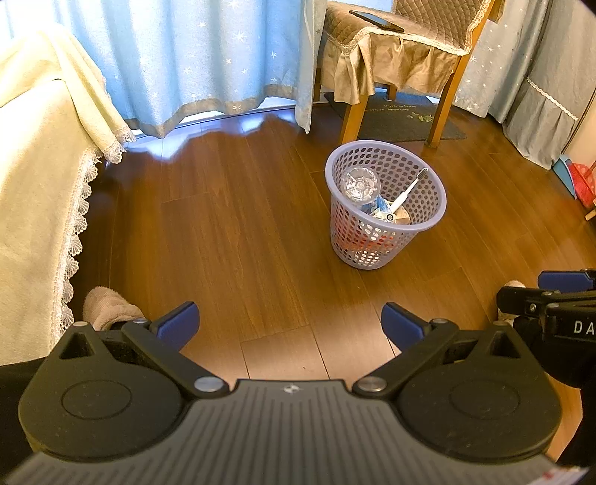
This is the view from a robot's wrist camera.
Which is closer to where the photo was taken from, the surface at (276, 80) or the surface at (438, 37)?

The surface at (438, 37)

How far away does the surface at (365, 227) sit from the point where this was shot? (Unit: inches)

18.4 inches

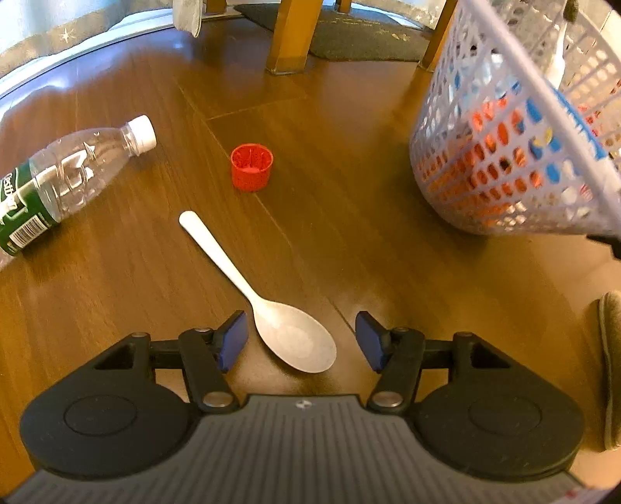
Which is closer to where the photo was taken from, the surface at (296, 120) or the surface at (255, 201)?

The surface at (255, 201)

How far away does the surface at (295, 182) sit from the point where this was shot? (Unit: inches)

10.0 inches

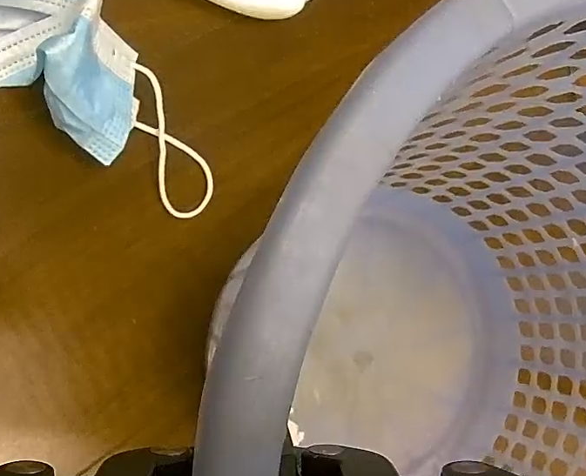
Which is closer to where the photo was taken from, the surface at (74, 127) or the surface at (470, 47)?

The surface at (470, 47)

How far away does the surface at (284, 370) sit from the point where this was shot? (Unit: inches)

3.4 inches

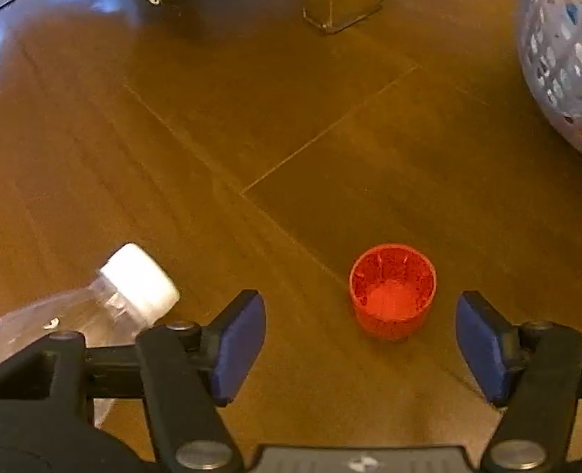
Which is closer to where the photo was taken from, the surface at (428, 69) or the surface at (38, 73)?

The surface at (428, 69)

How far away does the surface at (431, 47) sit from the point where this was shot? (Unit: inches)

13.4 inches

